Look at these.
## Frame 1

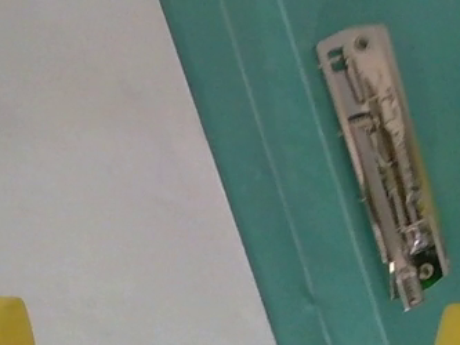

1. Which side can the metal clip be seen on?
right
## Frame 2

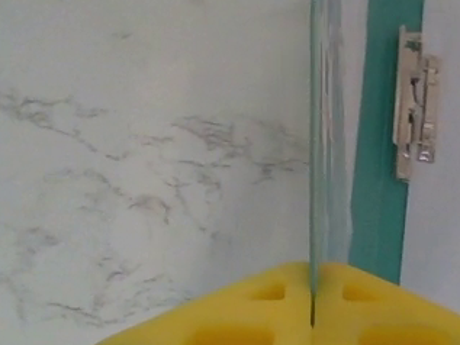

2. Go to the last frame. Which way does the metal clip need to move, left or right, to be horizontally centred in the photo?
left
